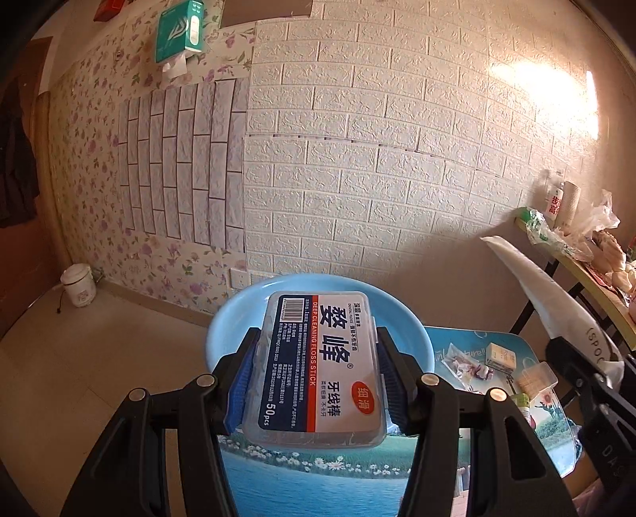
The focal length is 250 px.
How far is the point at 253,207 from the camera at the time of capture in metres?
0.746

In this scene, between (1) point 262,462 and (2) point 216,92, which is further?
(2) point 216,92

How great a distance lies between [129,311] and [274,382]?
145.2cm

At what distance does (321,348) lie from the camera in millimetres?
98

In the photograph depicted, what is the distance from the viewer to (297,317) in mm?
111

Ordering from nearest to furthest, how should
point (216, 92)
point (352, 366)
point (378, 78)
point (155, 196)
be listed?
1. point (352, 366)
2. point (378, 78)
3. point (216, 92)
4. point (155, 196)

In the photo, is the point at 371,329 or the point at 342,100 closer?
the point at 371,329

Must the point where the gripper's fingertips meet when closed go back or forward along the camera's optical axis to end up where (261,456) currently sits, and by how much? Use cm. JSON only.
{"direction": "forward", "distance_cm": 7.7}

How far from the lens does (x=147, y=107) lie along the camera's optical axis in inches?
23.33

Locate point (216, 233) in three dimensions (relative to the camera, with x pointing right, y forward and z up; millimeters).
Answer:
(-362, 817, 130)

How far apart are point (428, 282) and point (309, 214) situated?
0.454 meters

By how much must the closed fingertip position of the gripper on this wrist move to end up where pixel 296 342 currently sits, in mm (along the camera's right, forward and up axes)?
(-9, -30, 4)

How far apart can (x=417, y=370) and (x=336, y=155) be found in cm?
65.2

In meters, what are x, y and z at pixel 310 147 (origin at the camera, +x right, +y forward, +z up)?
(-0.018, 0.625, 0.343)

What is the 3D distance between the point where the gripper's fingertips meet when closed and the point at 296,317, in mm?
25

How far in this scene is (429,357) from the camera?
0.236 meters

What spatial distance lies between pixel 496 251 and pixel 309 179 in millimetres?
600

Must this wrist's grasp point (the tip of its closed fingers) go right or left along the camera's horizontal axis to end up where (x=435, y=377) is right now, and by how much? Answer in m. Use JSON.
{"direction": "right", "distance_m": 0.043}

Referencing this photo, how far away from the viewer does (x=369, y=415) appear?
0.246 feet

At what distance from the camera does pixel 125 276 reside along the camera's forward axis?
3.445 ft

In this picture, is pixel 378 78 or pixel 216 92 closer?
pixel 378 78

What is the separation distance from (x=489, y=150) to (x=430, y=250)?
37.5 centimetres

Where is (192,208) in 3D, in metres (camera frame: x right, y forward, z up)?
(-0.451, 0.782, 0.220)

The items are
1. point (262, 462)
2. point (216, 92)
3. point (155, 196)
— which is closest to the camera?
point (262, 462)

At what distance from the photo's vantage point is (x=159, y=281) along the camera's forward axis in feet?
3.295

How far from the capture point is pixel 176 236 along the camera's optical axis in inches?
33.58

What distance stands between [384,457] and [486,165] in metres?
0.752
